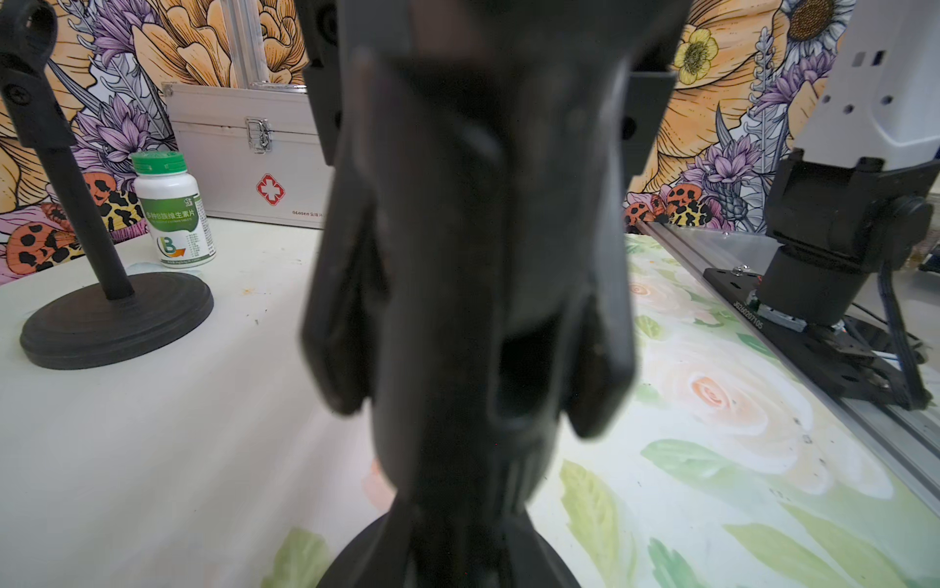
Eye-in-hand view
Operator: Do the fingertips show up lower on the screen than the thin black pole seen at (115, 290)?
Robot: Yes.
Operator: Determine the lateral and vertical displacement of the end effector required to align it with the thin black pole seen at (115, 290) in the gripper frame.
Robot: Move the gripper 28.3 centimeters left and 3.8 centimeters down.
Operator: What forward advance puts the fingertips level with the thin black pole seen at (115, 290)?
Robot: It's 17.7 centimeters.
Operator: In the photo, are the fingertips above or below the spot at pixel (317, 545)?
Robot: In the photo, the fingertips are above the spot at pixel (317, 545).
